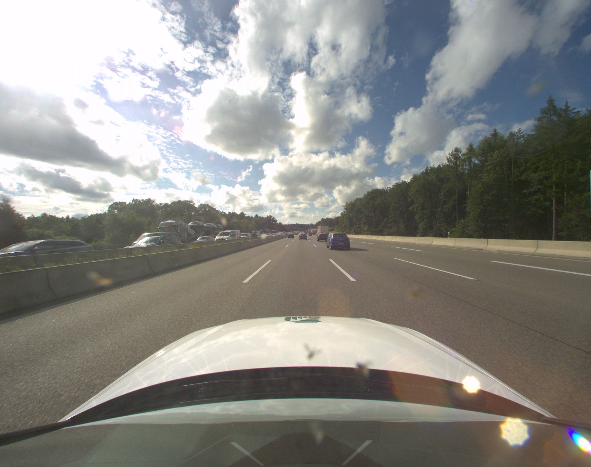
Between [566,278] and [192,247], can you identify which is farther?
[192,247]

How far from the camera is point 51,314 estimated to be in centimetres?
449

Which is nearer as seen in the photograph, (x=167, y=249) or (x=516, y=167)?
(x=167, y=249)

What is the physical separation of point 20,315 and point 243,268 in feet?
20.6

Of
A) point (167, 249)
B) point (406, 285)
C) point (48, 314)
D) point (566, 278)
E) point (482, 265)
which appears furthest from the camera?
point (167, 249)

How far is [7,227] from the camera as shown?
26.8 meters

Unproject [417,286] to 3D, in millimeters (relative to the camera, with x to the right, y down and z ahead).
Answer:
(3240, 1466, 6070)

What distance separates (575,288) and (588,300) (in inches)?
47.8

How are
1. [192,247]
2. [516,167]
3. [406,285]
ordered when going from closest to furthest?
[406,285] < [192,247] < [516,167]

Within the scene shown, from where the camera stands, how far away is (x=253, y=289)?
6.19 m

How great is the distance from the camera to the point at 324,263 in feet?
36.3

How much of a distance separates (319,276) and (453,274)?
461 cm

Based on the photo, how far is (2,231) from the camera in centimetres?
2580

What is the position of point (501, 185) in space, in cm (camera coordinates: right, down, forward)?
(4247, -978, 4653)

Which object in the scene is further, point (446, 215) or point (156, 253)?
point (446, 215)

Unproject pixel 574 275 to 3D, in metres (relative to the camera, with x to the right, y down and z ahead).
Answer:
(8.82, 1.37, 7.09)

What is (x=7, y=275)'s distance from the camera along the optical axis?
474 cm

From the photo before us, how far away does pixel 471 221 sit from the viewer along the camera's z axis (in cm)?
5237

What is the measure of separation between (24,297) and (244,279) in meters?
4.97

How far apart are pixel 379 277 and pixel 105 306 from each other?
24.4 ft

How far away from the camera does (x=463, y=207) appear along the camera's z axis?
6220cm

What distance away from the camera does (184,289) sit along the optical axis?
635cm

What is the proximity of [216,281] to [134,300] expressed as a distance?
2.40 m
